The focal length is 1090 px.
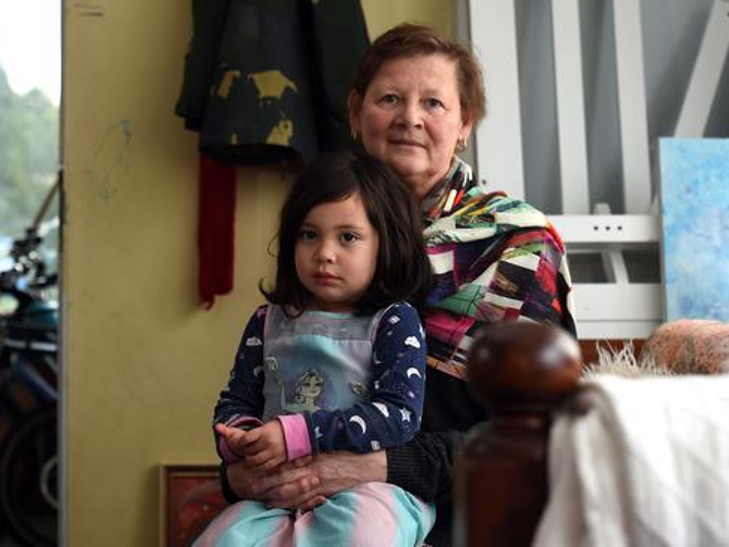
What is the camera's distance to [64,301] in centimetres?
283

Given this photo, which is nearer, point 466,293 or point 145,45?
point 466,293

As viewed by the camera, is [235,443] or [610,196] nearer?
[235,443]

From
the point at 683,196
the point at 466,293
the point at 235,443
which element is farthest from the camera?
the point at 683,196

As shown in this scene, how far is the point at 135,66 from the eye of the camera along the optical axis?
2834 millimetres

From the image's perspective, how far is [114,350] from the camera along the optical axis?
9.34 feet

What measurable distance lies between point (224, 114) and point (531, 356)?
6.29ft

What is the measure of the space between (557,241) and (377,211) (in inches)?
14.8

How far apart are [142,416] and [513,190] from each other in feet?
3.71

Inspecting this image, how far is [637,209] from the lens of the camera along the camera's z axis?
263cm

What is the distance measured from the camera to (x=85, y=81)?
2830 mm

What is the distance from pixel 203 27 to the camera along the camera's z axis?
2.67 metres

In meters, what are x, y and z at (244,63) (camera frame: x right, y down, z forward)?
(-0.28, -0.50, 2.57)

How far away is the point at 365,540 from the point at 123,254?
1.63m

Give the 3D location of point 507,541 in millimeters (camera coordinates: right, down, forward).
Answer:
(101, 190, 774)

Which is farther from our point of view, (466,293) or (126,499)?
(126,499)

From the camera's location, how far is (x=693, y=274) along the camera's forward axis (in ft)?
8.10

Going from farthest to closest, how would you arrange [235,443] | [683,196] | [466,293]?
[683,196] → [466,293] → [235,443]

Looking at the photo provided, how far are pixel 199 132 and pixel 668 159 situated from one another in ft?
3.78

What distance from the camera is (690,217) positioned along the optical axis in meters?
2.48

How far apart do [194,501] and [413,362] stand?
59.6 inches

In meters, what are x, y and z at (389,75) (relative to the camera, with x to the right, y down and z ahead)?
(0.04, -0.35, 1.91)

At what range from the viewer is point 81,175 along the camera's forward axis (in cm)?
283
